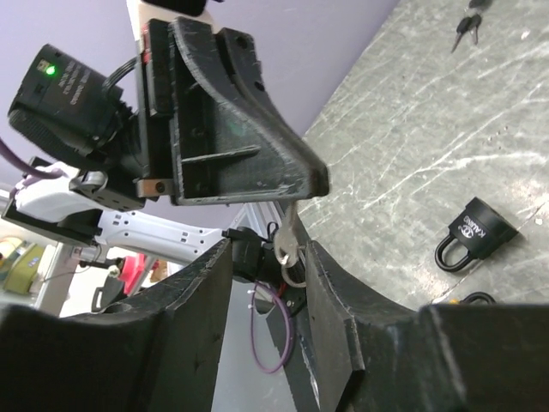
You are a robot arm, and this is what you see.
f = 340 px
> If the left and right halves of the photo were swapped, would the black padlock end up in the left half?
yes
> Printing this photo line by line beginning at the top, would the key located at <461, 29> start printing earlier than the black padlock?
yes
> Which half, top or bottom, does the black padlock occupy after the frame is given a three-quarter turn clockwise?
top
